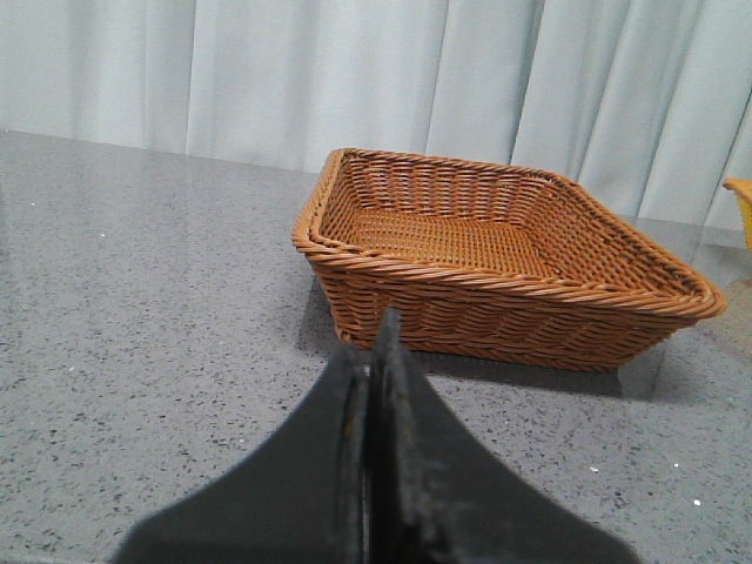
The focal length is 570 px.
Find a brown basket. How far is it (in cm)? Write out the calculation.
Pixel: (491, 293)
Opposite edges: (293, 240), (713, 284)
Span in the image = sqrt((713 - 293)^2 + (284 - 240)^2) = 422 px
Physical span ≈ 23.7 cm
Depth = focal length * physical span / span in the image = 570 * 23.7 / 422 = 32.0 cm
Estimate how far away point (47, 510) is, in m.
0.204
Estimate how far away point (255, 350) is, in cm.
32.3
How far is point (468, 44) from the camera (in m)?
0.716
